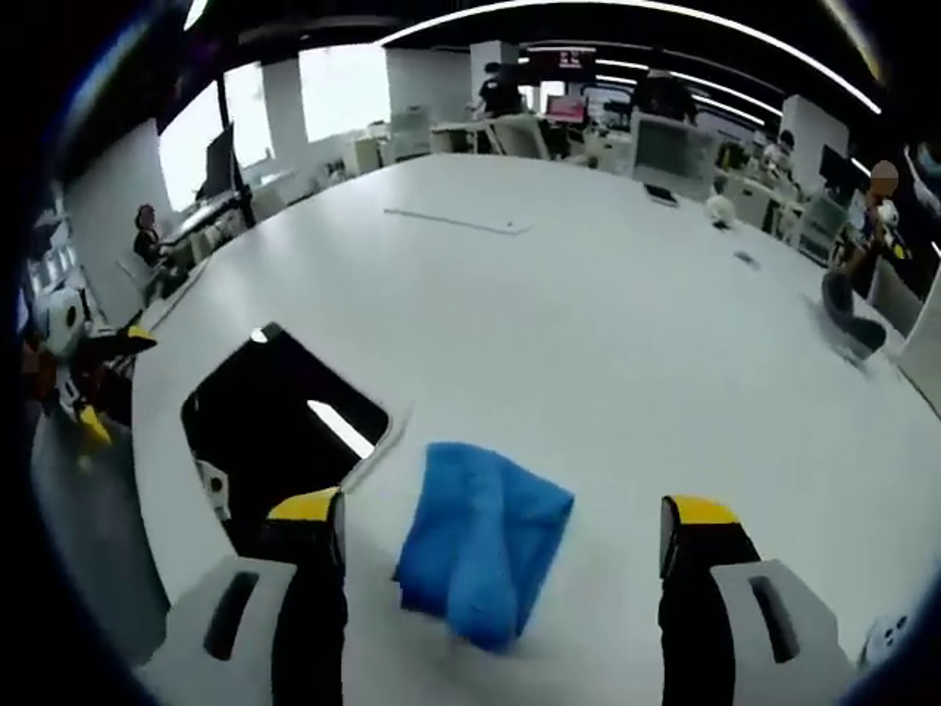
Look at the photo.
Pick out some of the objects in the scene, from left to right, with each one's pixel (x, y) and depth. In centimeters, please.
- office chair: [410, 128]; 286.2 cm
- blue cloth: [484, 537]; 13.4 cm
- computer monitor: [571, 109]; 201.2 cm
- computer monitor: [677, 156]; 106.7 cm

